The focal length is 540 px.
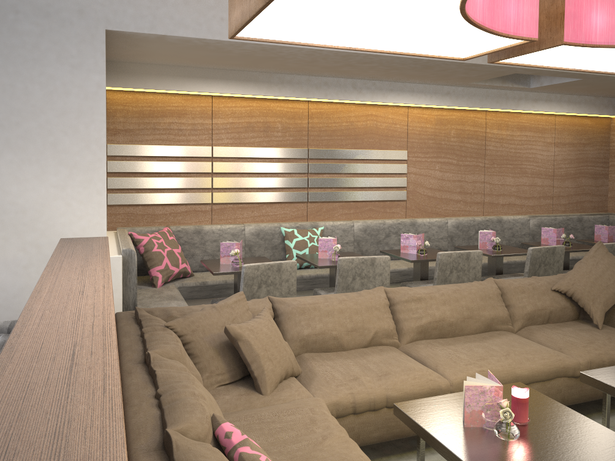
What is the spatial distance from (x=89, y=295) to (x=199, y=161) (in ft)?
10.6

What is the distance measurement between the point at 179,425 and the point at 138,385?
16.7 inches

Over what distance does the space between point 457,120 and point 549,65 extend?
2.94 metres

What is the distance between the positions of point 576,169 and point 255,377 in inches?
207

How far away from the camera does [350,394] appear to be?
8.08 feet

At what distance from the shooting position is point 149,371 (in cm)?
201

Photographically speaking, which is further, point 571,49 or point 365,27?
point 571,49

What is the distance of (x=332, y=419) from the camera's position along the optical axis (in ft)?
7.20

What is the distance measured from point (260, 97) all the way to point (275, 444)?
343 centimetres

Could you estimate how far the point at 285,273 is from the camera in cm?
353

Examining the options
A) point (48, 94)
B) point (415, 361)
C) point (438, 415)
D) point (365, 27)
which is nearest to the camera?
point (365, 27)

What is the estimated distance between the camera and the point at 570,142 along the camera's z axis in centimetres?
617

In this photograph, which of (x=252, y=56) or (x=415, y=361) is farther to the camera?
(x=252, y=56)

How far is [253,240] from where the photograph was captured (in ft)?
15.7

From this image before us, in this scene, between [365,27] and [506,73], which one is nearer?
[365,27]

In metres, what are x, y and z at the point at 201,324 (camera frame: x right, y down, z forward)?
(-0.49, 0.43, 2.53)

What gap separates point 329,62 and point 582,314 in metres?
2.50

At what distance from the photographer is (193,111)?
15.2 ft

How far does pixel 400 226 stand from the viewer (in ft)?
17.4

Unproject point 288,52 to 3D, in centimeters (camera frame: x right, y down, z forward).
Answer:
(-14, -126, 374)

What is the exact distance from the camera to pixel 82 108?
3155 mm

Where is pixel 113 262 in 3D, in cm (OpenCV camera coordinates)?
(-118, 20, 333)

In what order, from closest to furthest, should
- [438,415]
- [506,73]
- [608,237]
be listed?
[438,415]
[506,73]
[608,237]
